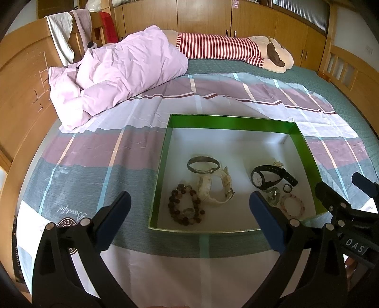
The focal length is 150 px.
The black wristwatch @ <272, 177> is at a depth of 10.3 in.
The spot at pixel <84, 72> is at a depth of 14.2 in.
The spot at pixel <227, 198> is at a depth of 9.1 in.
